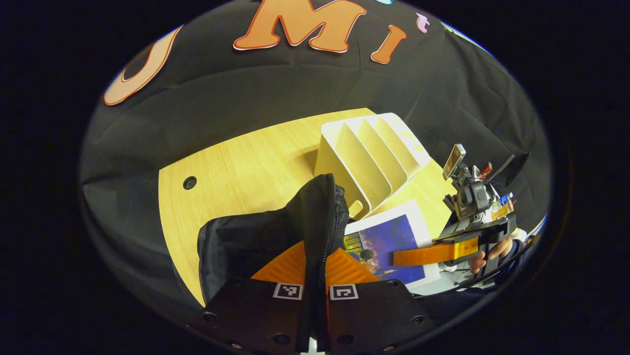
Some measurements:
**Depth of the point at (361,111) from the viewer?**
76.7 cm.

**Let me know whether the black schoolbag @ (246,241) is farther from the camera than 20 cm.**
Yep.

**So how far away from us is the wooden table @ (236,162) in this picture?**
46.1 cm.

**So how far away from us is the point at (277,188) in this picture?**
43.5 cm.

**Guess how far the point at (242,101) is from the lens.**
39.3 cm.

**Calculate the distance from the black schoolbag @ (246,241) to the wooden table @ (236,162).**
29.1 cm.

**What's nearer the camera in this picture, the point at (408,166) or the point at (253,146)?**
The point at (408,166).

